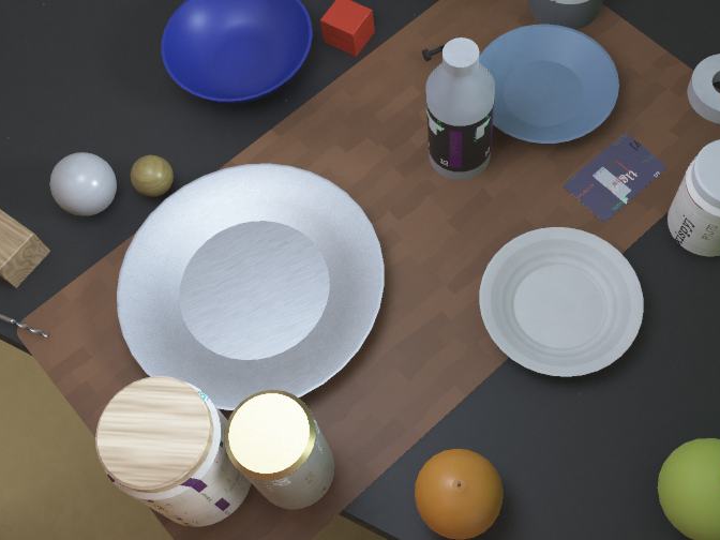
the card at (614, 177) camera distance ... 84.1 cm
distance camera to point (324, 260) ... 83.0 cm
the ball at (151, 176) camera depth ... 84.9 cm
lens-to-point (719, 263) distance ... 79.7 cm
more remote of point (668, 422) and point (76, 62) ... point (76, 62)
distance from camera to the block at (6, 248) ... 82.7 cm
